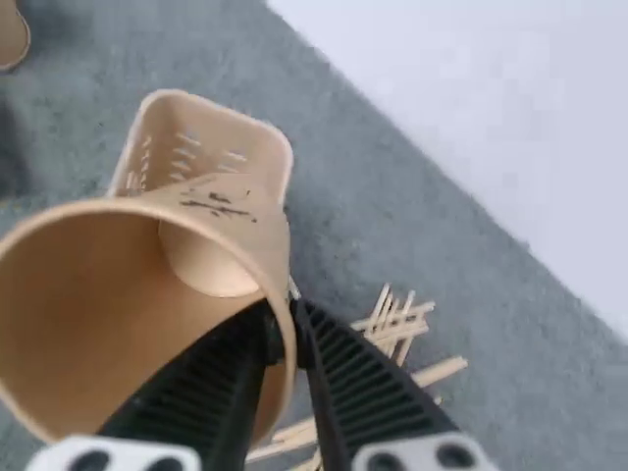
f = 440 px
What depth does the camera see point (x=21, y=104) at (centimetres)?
34.5 centimetres
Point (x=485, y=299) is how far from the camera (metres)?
0.470 metres
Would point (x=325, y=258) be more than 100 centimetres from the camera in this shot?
no
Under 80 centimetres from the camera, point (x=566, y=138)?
yes
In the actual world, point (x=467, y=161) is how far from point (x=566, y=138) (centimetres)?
9.7 centimetres
